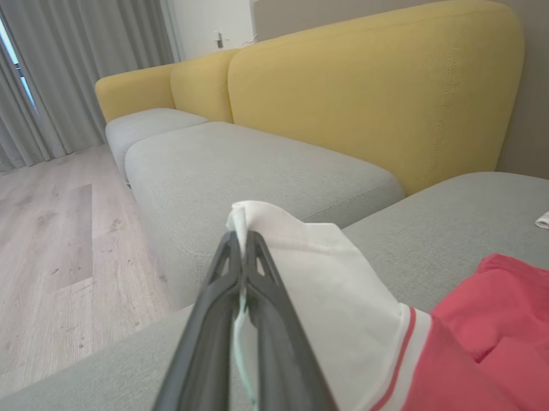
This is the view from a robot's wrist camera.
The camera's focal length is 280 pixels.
The yellow backrest at pixel (373,97) appears at a camera distance of seventy-four centimetres.
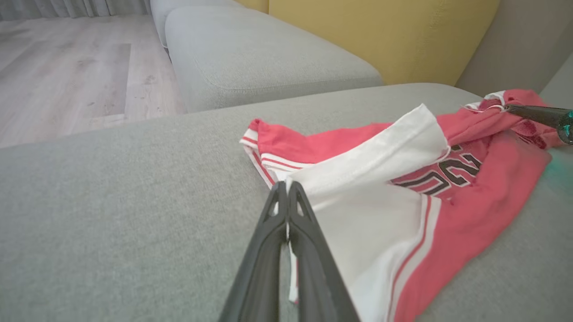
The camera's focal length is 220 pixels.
The pale wooden floor at pixel (66,66) appears at a camera distance of one hundred twenty-seven centimetres.
